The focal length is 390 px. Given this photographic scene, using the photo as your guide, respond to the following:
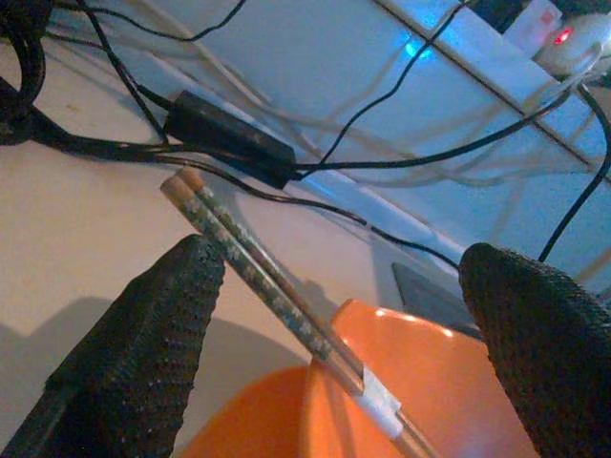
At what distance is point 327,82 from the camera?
400 millimetres

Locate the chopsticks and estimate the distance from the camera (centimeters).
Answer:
(268, 287), 12.7 centimeters

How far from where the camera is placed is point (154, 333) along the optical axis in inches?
2.54

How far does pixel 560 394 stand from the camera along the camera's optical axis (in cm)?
6.4

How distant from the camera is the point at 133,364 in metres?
0.059

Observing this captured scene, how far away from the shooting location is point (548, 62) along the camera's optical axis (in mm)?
402

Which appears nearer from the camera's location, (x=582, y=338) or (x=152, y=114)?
(x=582, y=338)

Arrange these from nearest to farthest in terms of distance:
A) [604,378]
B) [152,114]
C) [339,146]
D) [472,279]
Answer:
[604,378], [472,279], [152,114], [339,146]

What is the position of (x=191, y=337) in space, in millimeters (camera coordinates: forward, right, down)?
(80, -24, 22)

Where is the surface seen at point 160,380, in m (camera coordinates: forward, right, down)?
(0.066, -0.025, 0.025)

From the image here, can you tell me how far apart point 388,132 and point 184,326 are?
1.284ft

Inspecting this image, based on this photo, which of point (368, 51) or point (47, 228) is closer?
point (47, 228)

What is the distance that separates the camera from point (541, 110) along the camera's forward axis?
1.147ft

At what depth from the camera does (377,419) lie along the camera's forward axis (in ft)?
0.456

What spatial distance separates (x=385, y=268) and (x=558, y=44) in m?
0.303

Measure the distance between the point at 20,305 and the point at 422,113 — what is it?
1.267 ft

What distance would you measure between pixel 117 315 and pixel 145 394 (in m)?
0.014

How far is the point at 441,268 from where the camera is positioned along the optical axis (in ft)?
1.636
